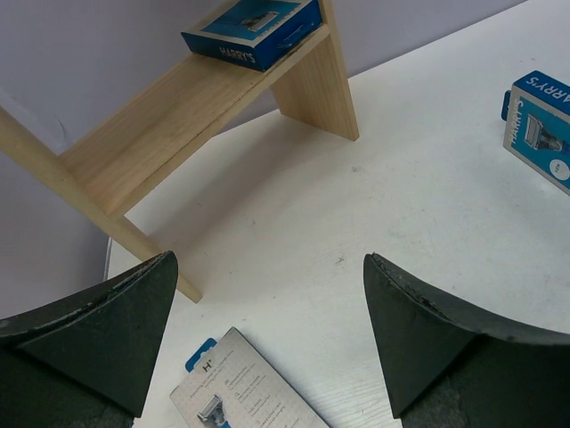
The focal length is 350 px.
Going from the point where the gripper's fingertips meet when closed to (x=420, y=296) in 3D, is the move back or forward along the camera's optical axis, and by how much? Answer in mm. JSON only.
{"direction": "back", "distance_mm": 55}

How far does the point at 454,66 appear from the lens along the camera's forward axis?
2.135 ft

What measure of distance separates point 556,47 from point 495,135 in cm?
23.0

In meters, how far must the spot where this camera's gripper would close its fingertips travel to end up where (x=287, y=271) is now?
0.37

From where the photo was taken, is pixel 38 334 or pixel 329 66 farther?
pixel 329 66

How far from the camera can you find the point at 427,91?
63.6cm

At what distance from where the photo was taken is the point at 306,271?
0.50 meters

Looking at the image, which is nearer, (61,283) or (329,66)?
(329,66)

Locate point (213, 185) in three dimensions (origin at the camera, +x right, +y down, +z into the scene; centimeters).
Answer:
(-13.5, -6.2, 67.7)

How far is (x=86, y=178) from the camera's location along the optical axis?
429mm

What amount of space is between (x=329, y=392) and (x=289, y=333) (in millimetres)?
88

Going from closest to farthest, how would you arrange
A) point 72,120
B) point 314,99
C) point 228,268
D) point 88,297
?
point 88,297 < point 228,268 < point 314,99 < point 72,120

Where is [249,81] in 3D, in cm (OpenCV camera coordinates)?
(-4.2, -17.1, 43.7)

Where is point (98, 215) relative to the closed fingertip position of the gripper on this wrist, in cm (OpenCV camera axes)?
(-19.0, -2.0, 21.8)

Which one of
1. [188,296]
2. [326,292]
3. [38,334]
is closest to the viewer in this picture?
[38,334]

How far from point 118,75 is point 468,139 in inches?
24.45

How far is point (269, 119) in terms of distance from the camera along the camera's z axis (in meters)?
0.74

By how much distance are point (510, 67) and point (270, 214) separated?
491 mm

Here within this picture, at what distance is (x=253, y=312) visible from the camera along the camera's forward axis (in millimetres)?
489

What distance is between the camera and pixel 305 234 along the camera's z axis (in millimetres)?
539

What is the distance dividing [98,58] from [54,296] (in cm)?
41.4

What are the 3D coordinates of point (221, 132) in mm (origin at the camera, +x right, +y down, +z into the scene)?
(-136, -189, 772)

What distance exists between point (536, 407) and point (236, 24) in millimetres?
529

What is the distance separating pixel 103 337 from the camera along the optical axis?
8.8cm

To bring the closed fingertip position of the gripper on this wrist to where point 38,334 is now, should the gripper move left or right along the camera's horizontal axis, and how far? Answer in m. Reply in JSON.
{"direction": "left", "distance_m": 0.041}

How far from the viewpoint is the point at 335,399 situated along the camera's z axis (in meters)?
0.39

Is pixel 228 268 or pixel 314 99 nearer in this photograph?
pixel 228 268
